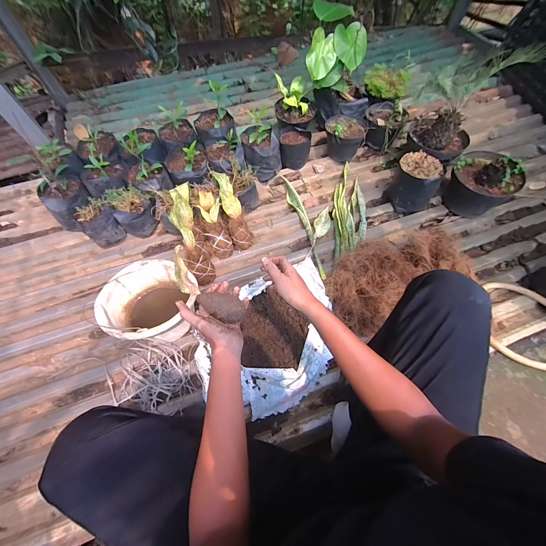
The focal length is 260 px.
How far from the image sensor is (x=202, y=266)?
2.760 feet

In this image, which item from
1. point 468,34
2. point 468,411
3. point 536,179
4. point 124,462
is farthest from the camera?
point 468,34

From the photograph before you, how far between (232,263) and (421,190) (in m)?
0.71

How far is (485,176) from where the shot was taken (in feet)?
2.87

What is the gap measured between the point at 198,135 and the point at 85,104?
821 millimetres

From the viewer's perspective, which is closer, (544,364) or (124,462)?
(124,462)

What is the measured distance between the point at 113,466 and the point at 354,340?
38.1cm

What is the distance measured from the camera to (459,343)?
1.246ft

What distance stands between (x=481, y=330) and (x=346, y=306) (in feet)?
1.25

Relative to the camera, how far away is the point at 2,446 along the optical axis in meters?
0.69

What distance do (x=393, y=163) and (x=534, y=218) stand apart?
21.28 inches

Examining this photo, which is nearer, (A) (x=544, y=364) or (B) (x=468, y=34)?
(A) (x=544, y=364)

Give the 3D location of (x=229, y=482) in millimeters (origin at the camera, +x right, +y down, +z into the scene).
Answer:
(-59, 285, 356)

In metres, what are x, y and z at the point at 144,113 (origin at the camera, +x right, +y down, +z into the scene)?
(-0.634, -0.787, 1.295)

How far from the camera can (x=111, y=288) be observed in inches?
28.55

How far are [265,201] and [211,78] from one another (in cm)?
91.4

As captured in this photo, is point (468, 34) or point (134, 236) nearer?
point (134, 236)

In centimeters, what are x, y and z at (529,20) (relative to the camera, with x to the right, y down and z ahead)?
(121.3, -119.8, 124.1)

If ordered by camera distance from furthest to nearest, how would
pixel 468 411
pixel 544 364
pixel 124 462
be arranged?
1. pixel 544 364
2. pixel 468 411
3. pixel 124 462

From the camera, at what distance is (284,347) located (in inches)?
29.03

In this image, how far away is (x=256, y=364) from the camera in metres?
0.72

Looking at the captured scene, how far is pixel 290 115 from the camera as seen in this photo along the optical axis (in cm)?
109.6

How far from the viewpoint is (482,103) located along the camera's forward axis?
4.364 ft
